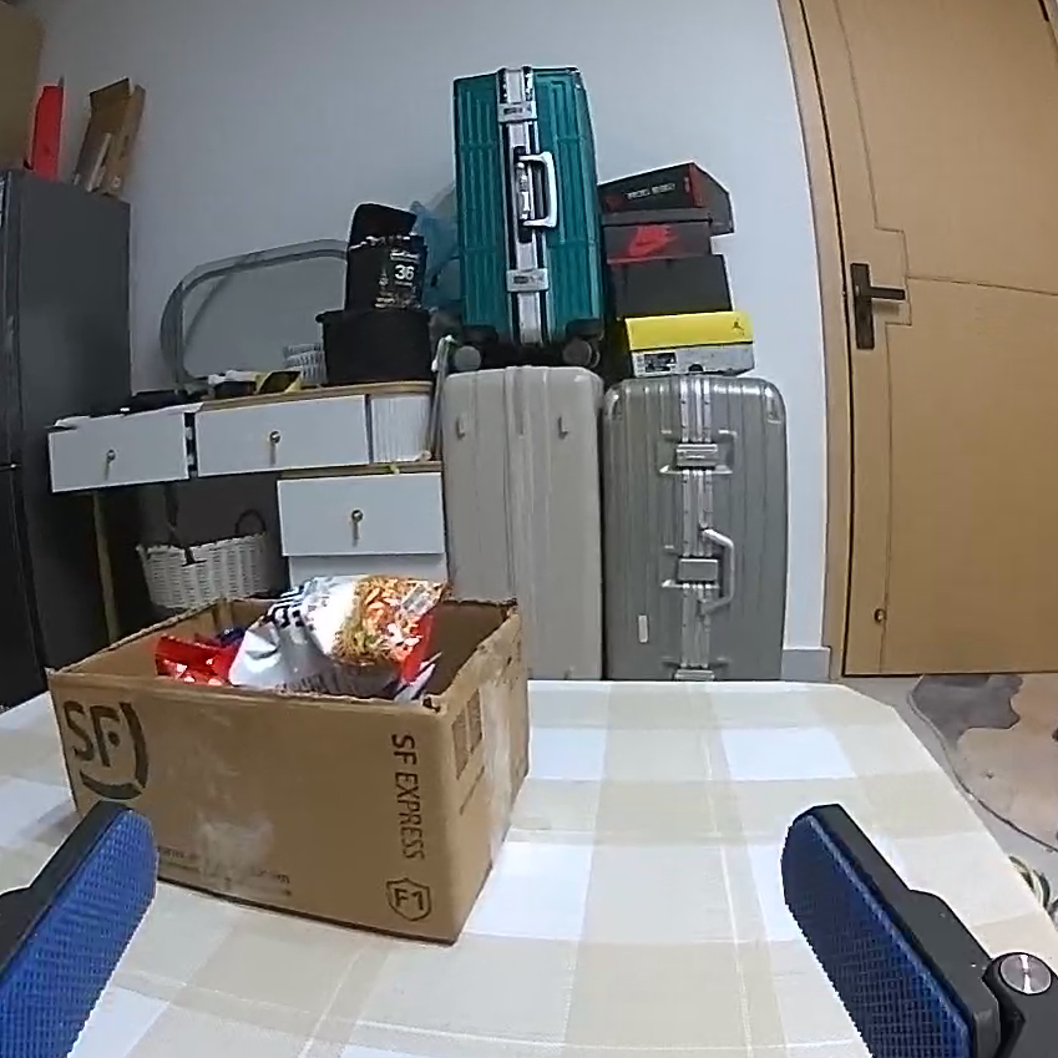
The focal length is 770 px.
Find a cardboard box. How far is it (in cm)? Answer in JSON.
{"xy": [368, 813], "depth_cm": 30.8}
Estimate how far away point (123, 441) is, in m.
1.75
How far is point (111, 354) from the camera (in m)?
2.18
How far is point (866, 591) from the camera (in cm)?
201.7
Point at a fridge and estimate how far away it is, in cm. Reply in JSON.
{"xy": [14, 289], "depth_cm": 175.4}
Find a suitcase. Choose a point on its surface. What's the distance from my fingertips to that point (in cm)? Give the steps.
Where the fingertips would meet: pixel (476, 811), depth ≈ 12.9 cm
Suitcase: pixel (693, 452), depth ≈ 146.6 cm
Forward = object depth - fingertip depth = 146.6 - 12.9 = 133.7 cm
Right of the fingertips ≈ 44.5 cm
Down from the fingertips ≈ -33.0 cm
Total distance = sqrt(forward^2 + right^2 + down^2) = sqrt(133.7^2 + 44.5^2 + (-33.0)^2) = 144.7 cm
